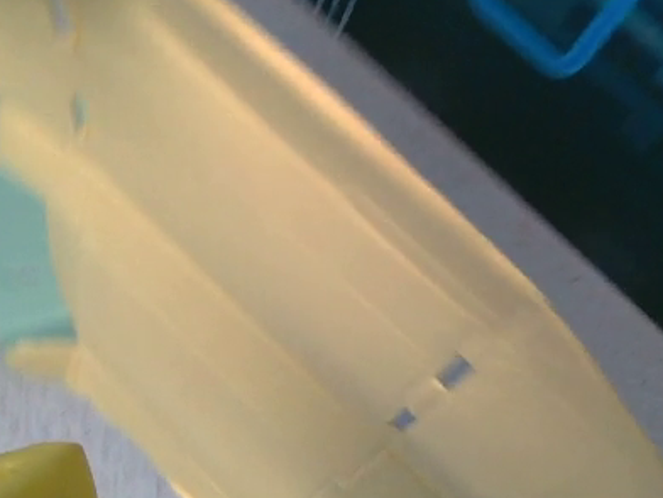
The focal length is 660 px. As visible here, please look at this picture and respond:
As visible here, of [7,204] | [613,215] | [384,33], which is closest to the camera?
[7,204]

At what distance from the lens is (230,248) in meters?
0.185

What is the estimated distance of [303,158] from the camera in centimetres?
14.2

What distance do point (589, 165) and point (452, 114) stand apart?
0.160 meters

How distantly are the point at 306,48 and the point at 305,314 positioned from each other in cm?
59.8

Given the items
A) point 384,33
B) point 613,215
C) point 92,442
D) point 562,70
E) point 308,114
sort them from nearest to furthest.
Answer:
point 308,114
point 92,442
point 562,70
point 613,215
point 384,33

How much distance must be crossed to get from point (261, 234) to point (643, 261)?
1.892 ft

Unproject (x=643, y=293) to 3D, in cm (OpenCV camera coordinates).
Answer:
(32.6, 4.7, 66.1)

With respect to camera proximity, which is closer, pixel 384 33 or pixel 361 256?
pixel 361 256

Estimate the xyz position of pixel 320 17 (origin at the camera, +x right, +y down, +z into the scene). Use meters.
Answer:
(-0.012, -0.267, 0.762)

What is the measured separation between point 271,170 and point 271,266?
33mm

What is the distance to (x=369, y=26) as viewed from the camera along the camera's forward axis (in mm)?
722

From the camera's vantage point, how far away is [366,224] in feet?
0.469

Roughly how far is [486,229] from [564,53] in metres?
0.189

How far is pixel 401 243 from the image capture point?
139 millimetres

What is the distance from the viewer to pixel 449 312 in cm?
14.2

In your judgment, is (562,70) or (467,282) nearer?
(467,282)

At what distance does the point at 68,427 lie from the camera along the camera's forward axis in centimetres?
46.8

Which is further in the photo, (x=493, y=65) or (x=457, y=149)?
(x=457, y=149)

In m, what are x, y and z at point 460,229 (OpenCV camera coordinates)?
(0.024, -0.004, 0.123)

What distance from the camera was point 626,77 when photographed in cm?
55.7

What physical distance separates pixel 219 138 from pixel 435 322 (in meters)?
0.066

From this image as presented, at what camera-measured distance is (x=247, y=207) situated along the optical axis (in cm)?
16.8
